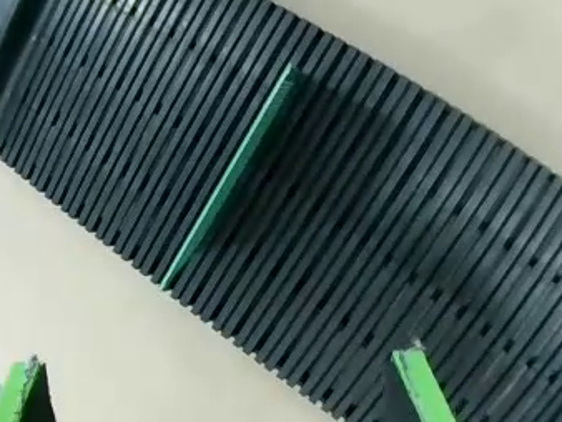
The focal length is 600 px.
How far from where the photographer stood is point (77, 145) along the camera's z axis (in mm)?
365

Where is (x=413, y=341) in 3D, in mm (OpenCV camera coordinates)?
(72, 70, 314)

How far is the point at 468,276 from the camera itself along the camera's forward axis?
1.003ft

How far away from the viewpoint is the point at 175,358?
369 millimetres

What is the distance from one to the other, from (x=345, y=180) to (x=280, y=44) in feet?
0.273

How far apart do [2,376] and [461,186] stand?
0.367 m

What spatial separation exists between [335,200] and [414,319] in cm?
7.7

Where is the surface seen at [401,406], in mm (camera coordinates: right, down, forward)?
(28, 44, 130)

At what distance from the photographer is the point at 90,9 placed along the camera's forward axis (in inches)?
14.11

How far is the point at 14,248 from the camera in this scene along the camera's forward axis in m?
0.407

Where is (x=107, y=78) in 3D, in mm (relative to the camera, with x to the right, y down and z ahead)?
(-107, -82, 356)

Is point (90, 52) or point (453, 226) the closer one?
point (453, 226)

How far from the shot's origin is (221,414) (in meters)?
0.363

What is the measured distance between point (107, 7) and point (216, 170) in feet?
0.420

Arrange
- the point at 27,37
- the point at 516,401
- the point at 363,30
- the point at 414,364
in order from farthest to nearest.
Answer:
the point at 27,37
the point at 363,30
the point at 516,401
the point at 414,364

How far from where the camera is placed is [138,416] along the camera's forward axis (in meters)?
0.388

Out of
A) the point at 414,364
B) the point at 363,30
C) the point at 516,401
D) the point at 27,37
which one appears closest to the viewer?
the point at 414,364

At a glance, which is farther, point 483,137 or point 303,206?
point 303,206

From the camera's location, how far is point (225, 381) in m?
0.358

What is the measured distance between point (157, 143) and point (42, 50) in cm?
10.9

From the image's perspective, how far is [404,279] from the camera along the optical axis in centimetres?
31.4

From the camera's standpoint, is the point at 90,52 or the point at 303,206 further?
the point at 90,52

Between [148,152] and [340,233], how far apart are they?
0.408 ft
